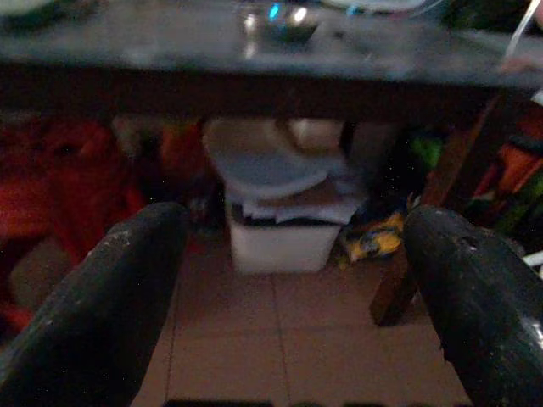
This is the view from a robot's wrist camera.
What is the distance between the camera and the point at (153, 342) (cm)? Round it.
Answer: 8 centimetres
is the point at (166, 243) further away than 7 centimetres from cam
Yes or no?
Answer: Yes
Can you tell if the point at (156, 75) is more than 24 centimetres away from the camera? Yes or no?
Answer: Yes
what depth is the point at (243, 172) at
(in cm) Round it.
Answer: 99 centimetres
